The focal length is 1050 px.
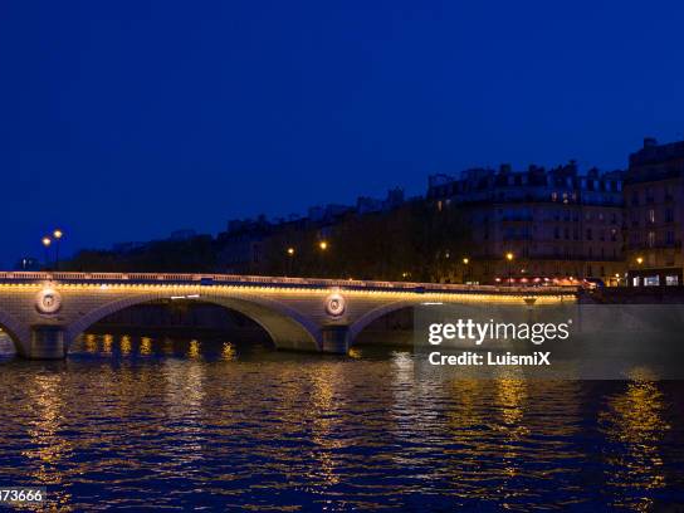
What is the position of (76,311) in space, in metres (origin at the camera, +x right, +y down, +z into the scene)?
(-16.70, 3.44, 66.04)

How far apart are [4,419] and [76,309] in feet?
94.1

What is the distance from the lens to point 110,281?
67098mm

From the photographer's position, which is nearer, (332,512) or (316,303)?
(332,512)

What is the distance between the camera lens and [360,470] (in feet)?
95.1

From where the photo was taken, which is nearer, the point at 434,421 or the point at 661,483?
the point at 661,483

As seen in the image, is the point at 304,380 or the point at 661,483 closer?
the point at 661,483

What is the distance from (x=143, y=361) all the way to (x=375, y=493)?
46582mm

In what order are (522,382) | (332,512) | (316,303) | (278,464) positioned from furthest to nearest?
(316,303)
(522,382)
(278,464)
(332,512)

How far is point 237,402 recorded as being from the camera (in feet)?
143

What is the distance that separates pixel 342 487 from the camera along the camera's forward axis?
2694cm

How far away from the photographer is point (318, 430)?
118 feet

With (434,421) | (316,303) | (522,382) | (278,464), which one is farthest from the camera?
(316,303)

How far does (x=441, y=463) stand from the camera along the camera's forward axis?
30118 millimetres

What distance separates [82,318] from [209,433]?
109ft

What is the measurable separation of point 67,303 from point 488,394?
98.6ft

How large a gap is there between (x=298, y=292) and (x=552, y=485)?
50102 mm

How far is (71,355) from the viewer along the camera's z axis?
245 feet

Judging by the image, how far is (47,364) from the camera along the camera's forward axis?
6239 cm

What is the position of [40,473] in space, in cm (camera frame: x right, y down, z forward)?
(-810, 584, 2830)

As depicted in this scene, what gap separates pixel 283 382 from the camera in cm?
5282

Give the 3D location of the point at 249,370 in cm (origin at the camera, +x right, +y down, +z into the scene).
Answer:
(-539, 664, 6129)

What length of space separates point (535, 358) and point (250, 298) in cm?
2039
